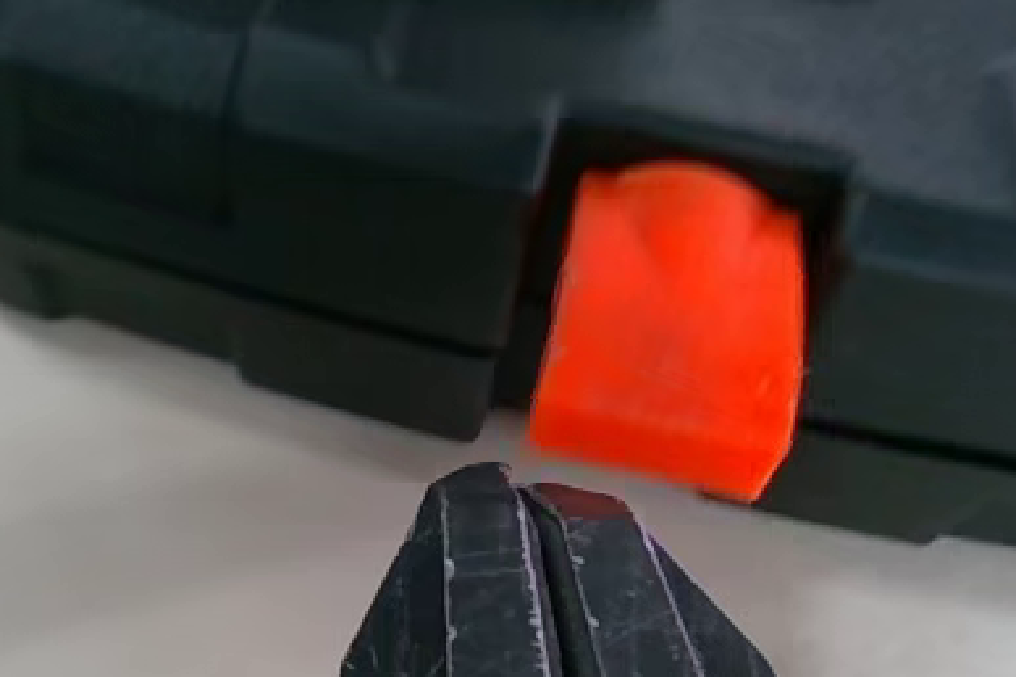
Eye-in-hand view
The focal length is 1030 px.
how wide the latch near [673, 326] is? No need to be exact. Use a full sentence.
=> From the image, the width of the latch near [673, 326] is estimated at 0.03 m.
